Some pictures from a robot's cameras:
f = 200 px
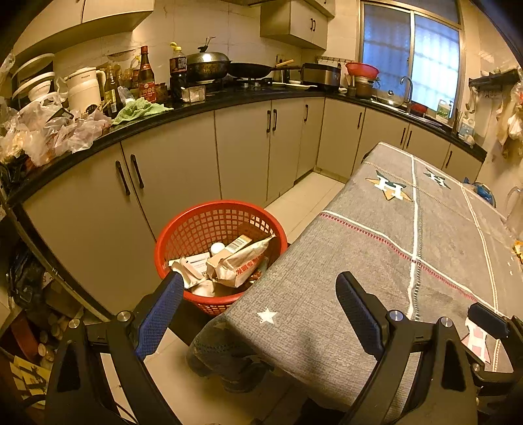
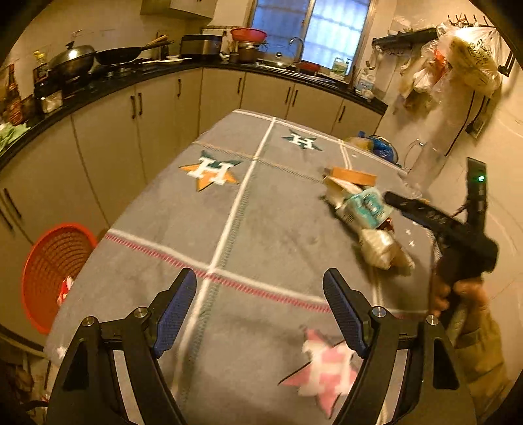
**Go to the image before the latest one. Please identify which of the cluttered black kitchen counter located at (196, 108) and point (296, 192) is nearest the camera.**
cluttered black kitchen counter located at (196, 108)

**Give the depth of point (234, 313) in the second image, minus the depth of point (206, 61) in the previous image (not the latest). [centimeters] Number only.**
-56.7

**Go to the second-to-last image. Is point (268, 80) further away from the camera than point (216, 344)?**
Yes

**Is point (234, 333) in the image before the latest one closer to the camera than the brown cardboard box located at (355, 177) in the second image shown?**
Yes

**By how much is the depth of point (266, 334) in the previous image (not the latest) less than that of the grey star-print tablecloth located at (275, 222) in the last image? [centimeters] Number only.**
12.6

